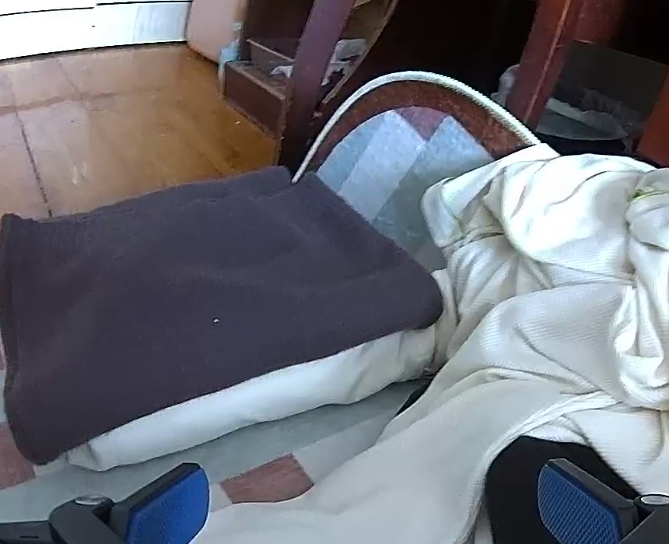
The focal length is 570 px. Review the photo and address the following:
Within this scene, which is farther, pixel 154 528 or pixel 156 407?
pixel 156 407

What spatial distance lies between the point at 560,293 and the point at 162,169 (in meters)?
0.673

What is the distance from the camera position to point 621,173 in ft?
1.445

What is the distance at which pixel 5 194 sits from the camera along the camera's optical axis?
0.754m

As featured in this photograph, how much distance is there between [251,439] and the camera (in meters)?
0.474

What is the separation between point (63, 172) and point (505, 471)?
0.791m

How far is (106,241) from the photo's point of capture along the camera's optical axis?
0.494 m

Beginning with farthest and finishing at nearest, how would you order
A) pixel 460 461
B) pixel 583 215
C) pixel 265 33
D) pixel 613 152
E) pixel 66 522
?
pixel 265 33, pixel 613 152, pixel 583 215, pixel 460 461, pixel 66 522

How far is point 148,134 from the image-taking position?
3.214 feet

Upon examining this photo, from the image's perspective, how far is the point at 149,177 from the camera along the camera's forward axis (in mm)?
843

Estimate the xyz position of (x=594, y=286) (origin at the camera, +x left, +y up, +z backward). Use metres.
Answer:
(-0.179, -0.007, -0.373)

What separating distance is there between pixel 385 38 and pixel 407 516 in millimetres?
855

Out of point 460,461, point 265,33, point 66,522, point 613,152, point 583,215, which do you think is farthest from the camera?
point 265,33

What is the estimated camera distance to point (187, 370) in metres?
0.419

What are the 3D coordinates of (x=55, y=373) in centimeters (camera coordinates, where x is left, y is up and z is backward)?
(21.1, -7.1, -39.5)

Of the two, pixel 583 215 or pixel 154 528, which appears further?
pixel 583 215

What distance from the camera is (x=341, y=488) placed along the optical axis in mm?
374

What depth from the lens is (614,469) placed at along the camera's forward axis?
0.294 m

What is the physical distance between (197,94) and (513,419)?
106.0 cm

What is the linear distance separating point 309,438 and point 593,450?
9.90 inches

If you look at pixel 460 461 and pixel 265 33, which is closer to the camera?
pixel 460 461

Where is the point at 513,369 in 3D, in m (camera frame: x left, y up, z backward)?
(-0.123, -0.066, -0.381)

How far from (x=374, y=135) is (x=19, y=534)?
0.570 meters
